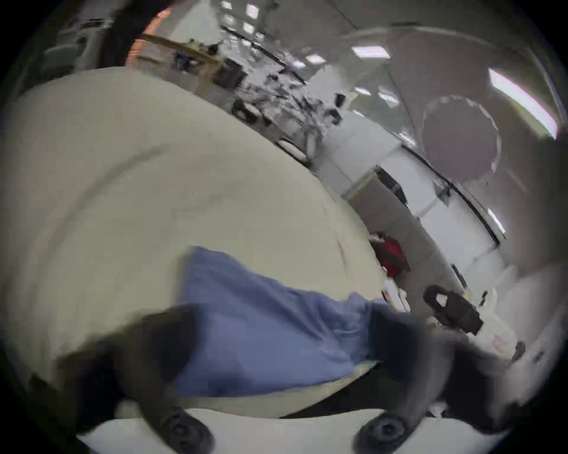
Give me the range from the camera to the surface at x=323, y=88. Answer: 422.2 cm.
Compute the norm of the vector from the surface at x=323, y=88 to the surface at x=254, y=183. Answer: 601.5 cm.
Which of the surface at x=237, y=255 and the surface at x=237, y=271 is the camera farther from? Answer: The surface at x=237, y=255.
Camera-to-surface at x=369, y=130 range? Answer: 264.1 cm.
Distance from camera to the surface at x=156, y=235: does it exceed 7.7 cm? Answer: Yes.
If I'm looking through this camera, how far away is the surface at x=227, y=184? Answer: 35.5 cm.
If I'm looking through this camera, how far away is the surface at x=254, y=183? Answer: 45.6 cm.
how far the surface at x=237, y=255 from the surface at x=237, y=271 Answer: 4.1 cm.
